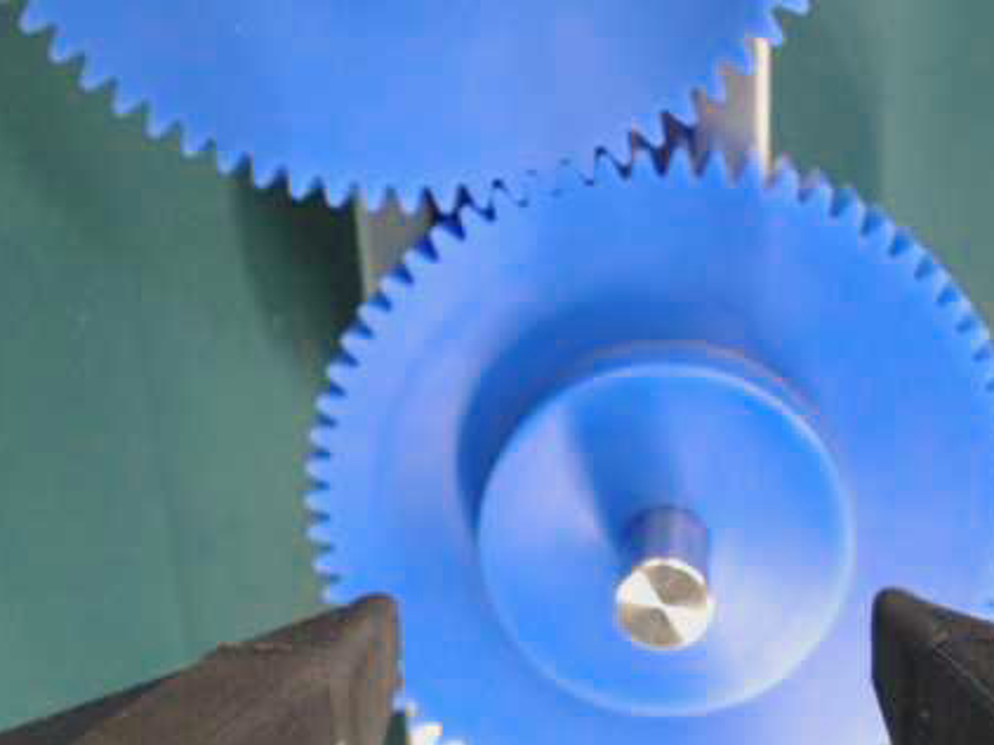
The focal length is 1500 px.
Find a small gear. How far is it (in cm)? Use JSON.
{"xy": [667, 406], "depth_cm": 19.1}
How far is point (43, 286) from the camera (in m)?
0.25
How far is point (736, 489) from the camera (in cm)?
19.5
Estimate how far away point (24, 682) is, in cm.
28.3
